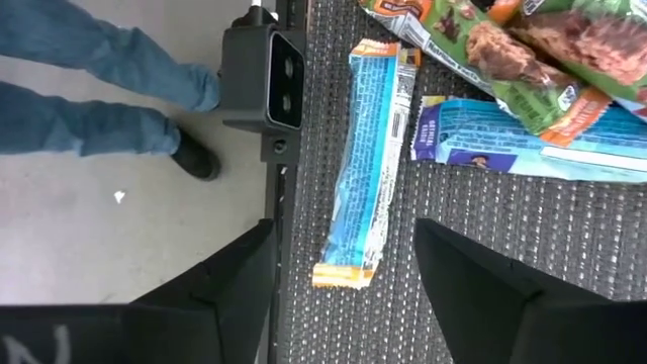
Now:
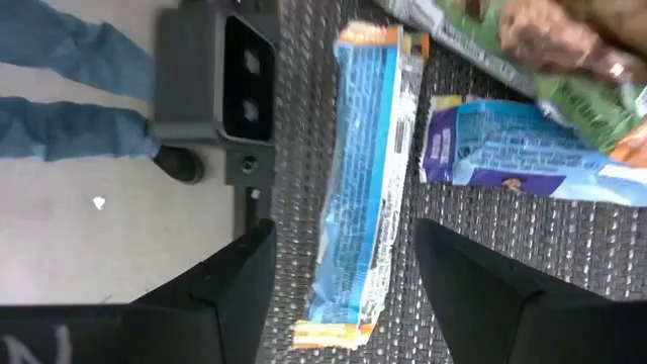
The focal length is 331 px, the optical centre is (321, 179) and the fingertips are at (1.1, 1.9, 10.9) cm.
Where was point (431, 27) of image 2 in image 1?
[421, 44]
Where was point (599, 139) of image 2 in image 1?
[533, 126]
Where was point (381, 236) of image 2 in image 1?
[381, 198]
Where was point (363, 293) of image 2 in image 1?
[366, 241]
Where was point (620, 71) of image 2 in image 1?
[547, 78]
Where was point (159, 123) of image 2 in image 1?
[225, 111]
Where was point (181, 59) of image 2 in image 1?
[241, 64]
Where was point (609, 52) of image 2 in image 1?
[539, 64]
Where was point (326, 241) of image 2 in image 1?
[339, 202]
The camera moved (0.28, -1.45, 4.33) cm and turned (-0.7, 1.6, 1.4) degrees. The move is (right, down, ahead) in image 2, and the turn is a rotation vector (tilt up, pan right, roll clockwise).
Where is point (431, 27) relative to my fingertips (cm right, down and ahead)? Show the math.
In image 1: (421, 44)
Lens distortion: small
Without the rotation = (421, 44) rotated by (0.7, -1.6, -1.4) degrees = (408, 38)
Parallax in x = 408 - 431 = -23 px
Pixels from centre = 408 - 321 = 87 px
Depth = (focal length * move right - pixels from centre * move ahead) / parallax = (331 * 0.28 - 87 * 4.33) / (-23) = (92.68 - 376.71) / (-23) = -284.03 / (-23) = 12.3 cm
Right of the camera = (x - centre x) * depth / focal length = (431 - 321) * 12.3 / 331 = 4.1 cm
Down from the camera = (y - centre y) * depth / focal length = (27 - 179) * 12.3 / 331 = -5.6 cm
Offset = (right, down, depth) - fingertips = (4.1, -5.6, 12.3) - (1.1, 1.9, 10.9) = (3.0, -7.5, 1.4) cm
Between the fingers? no
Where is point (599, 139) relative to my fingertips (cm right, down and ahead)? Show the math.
In image 1: (533, 126)
Lens distortion: small
Without the rotation = (533, 126) rotated by (0.7, -1.6, -1.4) degrees = (519, 118)
Parallax in x = 519 - 599 = -80 px
Pixels from centre = 519 - 321 = 198 px
Depth = (focal length * move right - pixels from centre * move ahead) / parallax = (331 * 0.28 - 198 * 4.33) / (-80) = (92.68 - 857.34) / (-80) = -764.66 / (-80) = 9.6 cm
Right of the camera ~ 8.2 cm
Down from the camera ~ -1.2 cm
Offset = (right, down, depth) - fingertips = (8.2, -1.2, 9.6) - (1.1, 1.9, 10.9) = (7.1, -3.1, -1.3) cm
Between the fingers? no
